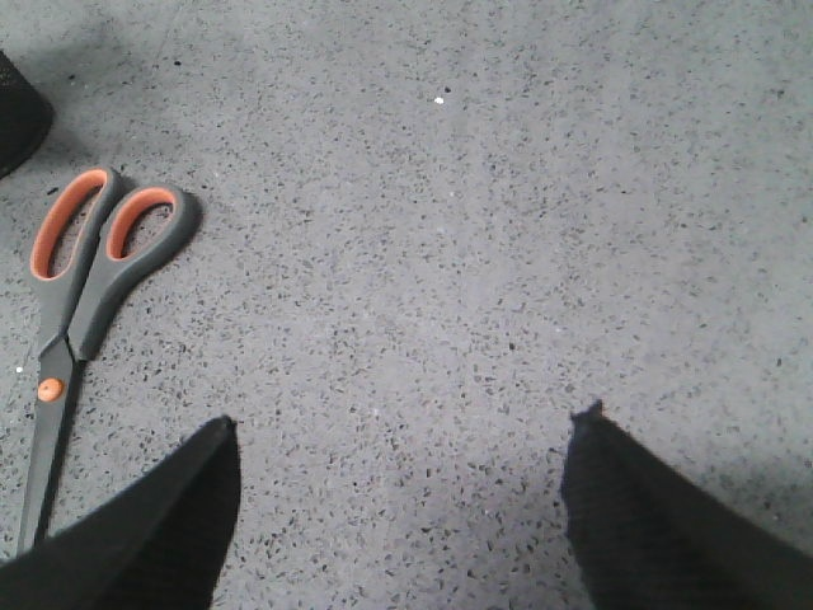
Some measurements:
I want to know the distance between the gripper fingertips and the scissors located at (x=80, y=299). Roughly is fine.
9 in
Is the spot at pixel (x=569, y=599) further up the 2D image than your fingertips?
no
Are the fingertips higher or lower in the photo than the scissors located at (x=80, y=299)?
lower
